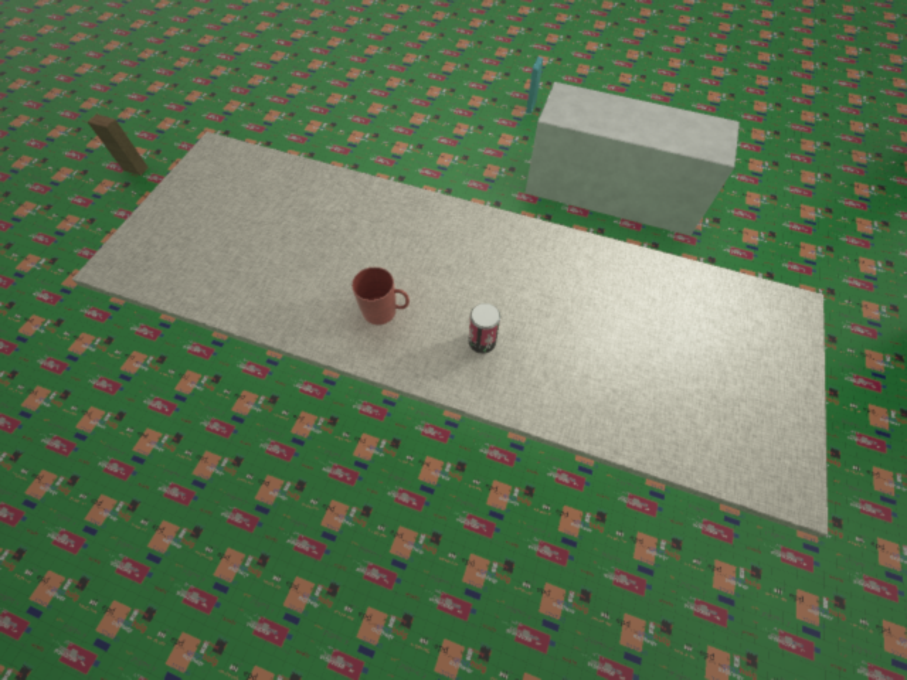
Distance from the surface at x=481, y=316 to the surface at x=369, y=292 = 12.1 inches
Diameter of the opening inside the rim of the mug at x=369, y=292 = 3.5 inches
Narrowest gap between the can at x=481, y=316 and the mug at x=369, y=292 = 6.1 inches
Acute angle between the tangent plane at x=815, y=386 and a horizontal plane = 0°
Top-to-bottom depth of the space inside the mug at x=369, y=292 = 4.2 inches
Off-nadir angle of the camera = 29°
